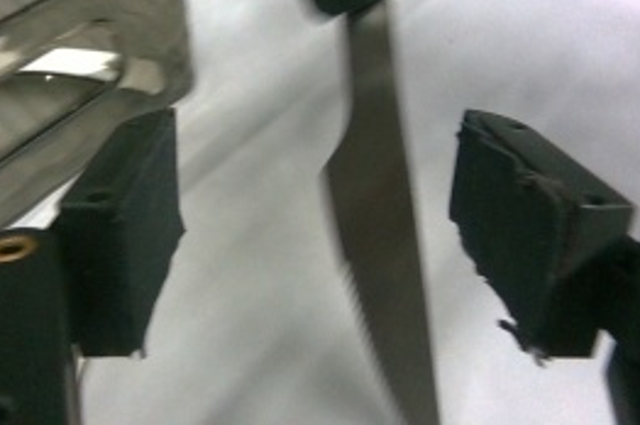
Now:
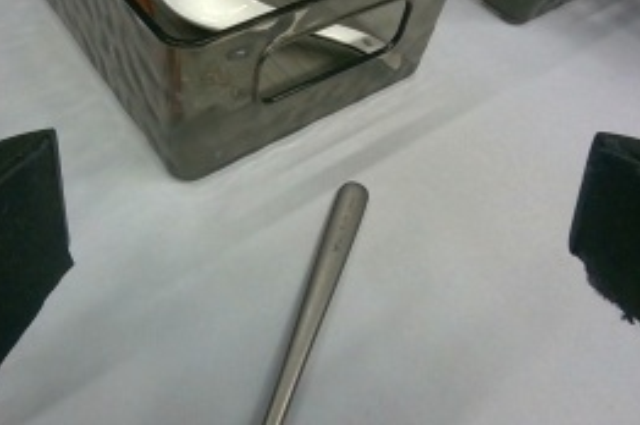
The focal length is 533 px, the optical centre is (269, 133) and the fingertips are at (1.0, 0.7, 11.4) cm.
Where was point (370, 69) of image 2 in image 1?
[116, 101]
